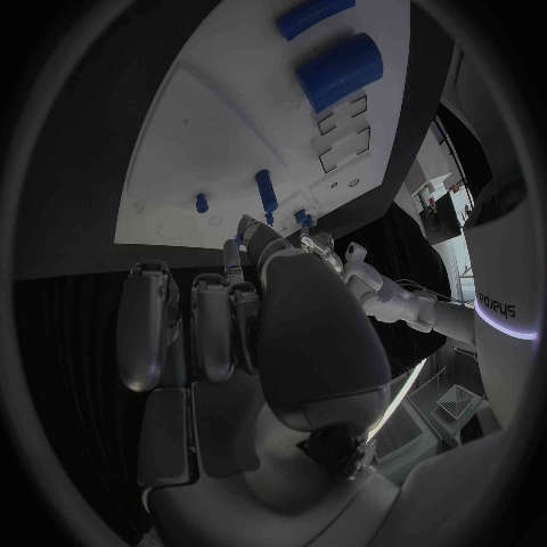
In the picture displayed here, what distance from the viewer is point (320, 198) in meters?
0.277

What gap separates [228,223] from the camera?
0.252 meters

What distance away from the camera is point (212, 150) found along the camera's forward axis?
109mm

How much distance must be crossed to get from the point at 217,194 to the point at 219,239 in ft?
0.463

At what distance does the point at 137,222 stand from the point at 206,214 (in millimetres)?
98

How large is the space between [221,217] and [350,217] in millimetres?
430

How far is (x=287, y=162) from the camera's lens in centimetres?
17.2

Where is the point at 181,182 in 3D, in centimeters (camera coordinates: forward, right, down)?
(12.3, -8.3, -6.9)

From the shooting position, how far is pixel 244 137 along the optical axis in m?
0.110

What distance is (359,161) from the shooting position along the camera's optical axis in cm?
19.2

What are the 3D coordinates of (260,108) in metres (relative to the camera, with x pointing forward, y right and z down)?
(0.101, -0.007, -0.110)

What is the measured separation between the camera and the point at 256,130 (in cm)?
11.7

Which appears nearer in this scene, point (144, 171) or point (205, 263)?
point (144, 171)

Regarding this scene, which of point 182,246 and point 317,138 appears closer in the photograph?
point 317,138

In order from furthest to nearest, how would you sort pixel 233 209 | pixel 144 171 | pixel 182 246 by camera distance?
pixel 182 246 → pixel 233 209 → pixel 144 171

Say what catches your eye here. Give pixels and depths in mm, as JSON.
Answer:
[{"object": "tiny blue peg", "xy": [202, 202], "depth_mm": 148}]

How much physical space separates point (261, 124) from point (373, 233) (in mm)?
1360

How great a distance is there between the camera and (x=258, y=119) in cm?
10.9
